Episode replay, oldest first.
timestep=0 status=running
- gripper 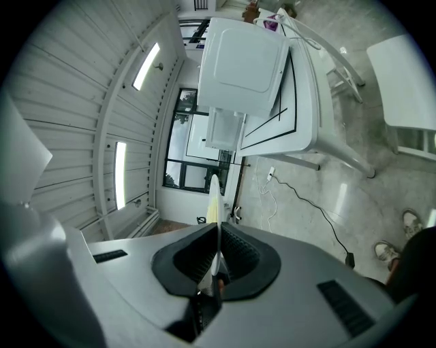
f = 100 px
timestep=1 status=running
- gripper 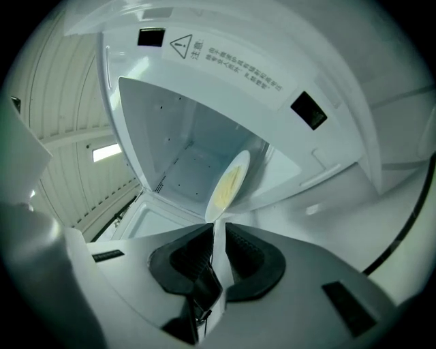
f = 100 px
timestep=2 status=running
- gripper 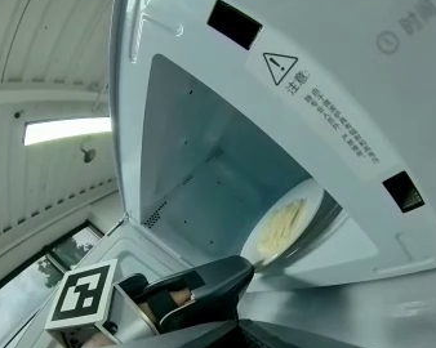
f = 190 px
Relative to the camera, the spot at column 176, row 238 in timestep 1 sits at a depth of 0.07 m.
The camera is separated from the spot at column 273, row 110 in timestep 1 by 0.05 m.
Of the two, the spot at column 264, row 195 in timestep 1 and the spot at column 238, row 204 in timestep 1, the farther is the spot at column 238, row 204 in timestep 1.
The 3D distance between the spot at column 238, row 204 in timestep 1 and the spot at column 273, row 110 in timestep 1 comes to 0.14 m.
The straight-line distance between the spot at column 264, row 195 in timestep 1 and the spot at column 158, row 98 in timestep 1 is 0.21 m.
